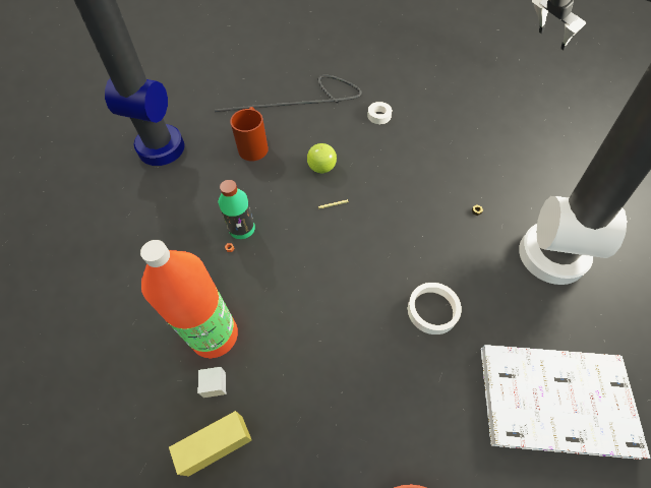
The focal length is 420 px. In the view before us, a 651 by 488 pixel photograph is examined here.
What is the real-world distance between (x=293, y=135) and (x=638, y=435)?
2.914 feet

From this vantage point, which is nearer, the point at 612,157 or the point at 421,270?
the point at 612,157

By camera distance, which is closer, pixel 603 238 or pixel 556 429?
pixel 556 429

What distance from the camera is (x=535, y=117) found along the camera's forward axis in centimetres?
106.3

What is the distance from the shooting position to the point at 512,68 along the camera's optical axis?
3.809ft

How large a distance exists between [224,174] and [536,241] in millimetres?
685

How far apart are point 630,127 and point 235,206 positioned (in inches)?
25.16

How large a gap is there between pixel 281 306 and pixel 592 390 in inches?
21.74

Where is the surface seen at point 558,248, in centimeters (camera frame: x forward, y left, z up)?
(74.9, -41.4, -0.8)

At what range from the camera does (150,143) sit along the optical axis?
0.959m

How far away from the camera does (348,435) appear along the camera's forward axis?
2.266ft

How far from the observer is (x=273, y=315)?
2.621 ft

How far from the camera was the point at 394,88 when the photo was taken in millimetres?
1123

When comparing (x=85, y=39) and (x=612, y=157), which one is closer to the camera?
(x=612, y=157)

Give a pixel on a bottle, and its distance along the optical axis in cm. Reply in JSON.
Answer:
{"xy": [236, 210], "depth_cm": 80.3}

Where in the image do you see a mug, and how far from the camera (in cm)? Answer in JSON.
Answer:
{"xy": [249, 139], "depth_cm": 93.9}

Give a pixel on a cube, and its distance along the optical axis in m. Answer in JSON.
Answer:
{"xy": [212, 382], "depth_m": 0.699}

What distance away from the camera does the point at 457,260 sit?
0.855 metres

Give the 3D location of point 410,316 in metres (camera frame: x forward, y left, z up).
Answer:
(0.787, -0.158, -0.135)

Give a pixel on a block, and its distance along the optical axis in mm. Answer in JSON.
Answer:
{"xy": [210, 444], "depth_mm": 633}

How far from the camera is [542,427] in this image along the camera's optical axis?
26.48 inches
